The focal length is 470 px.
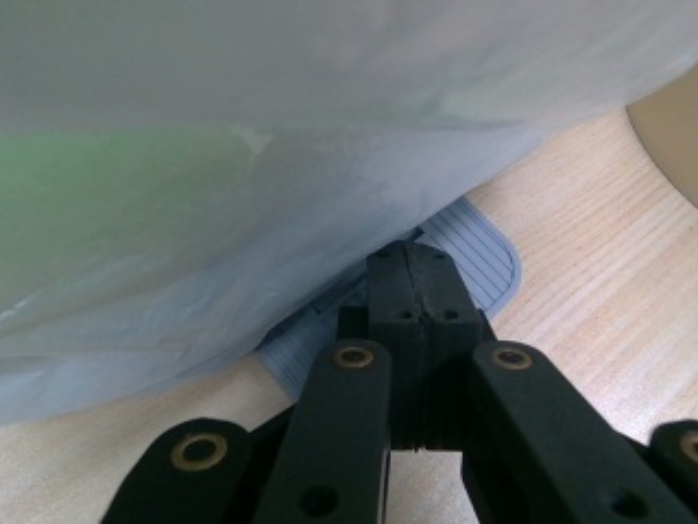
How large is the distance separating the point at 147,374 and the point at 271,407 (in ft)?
0.088

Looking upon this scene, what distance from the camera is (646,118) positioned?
158mm

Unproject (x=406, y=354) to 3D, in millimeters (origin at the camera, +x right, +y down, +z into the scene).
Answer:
(10, 16, 79)

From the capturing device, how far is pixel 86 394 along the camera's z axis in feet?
0.327

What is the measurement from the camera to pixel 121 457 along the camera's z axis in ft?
0.379

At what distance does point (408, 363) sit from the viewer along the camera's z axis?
7.9 cm

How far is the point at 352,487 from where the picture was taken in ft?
0.163

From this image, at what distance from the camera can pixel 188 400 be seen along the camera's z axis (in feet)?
0.331

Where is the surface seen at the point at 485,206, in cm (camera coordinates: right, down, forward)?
(4.3, -1.7, 14.7)

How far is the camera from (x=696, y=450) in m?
0.057

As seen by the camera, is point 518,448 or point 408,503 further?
point 408,503

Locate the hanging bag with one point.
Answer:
[175, 197]

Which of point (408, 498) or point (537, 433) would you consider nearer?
point (537, 433)

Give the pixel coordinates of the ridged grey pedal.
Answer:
(483, 256)

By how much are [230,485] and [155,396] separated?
0.184ft

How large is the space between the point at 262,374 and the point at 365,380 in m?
0.045

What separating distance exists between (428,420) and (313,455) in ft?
0.109

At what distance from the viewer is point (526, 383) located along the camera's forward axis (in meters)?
0.065
